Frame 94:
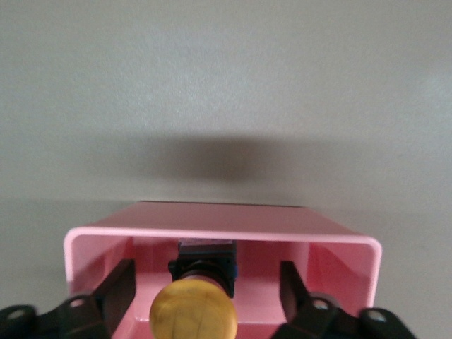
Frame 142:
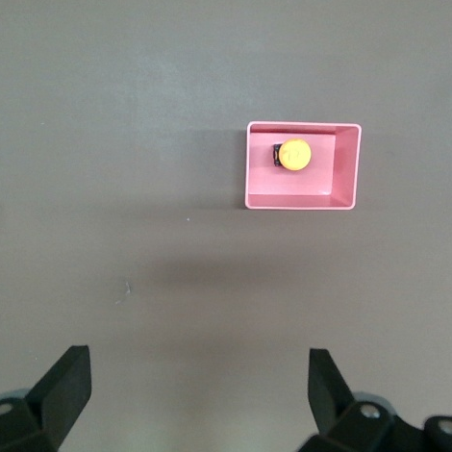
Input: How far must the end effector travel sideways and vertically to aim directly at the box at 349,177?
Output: The offset is 176mm right and 81mm up.
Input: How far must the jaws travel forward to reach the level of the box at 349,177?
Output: About 340mm along the axis.
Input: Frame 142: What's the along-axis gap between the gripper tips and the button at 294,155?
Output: The button at 294,155: 303mm.
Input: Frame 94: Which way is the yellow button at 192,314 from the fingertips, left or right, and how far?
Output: Something like 5mm left.
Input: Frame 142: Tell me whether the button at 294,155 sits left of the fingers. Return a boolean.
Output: false
